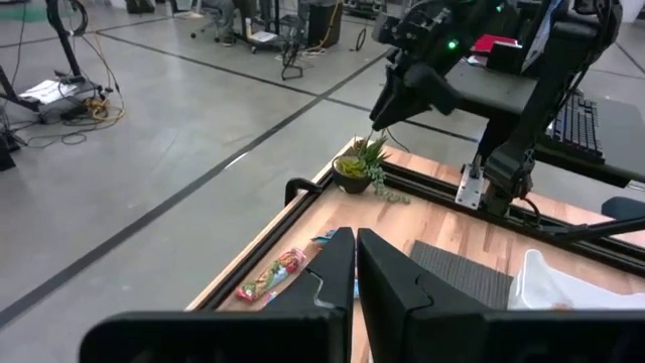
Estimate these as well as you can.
Q: whats closer to the camera the point at column 318, row 203 or the point at column 200, row 85
A) the point at column 200, row 85 B) the point at column 318, row 203
A: B) the point at column 318, row 203
Q: Measure the point at column 57, row 18 to the point at column 86, row 148, straight line.
A) 1.20 m B) 0.79 m
A: A) 1.20 m
Q: depth from camera for the point at column 86, row 148
A) 3.54 m B) 5.43 m C) 2.31 m D) 1.50 m
A: C) 2.31 m
Q: Let me know the depth of the point at column 57, row 18.
A) 2.60 m B) 3.77 m C) 5.47 m
A: A) 2.60 m
Q: Compute the depth of the point at column 259, row 256 in camera coordinates.
A) 0.34 m B) 0.20 m C) 1.01 m D) 0.59 m
A: D) 0.59 m
Q: How far back from the lens is the point at column 326, row 161?
A) 4.70 m B) 2.37 m
A: B) 2.37 m
Q: Depth to the point at column 295, row 237, please.
A) 1.26 m B) 0.64 m C) 0.33 m
A: B) 0.64 m
Q: What's the as-the-crow-flies distance from the point at column 259, row 256 to the point at column 318, row 203?
A) 0.09 m B) 0.02 m C) 0.04 m D) 0.20 m
A: D) 0.20 m
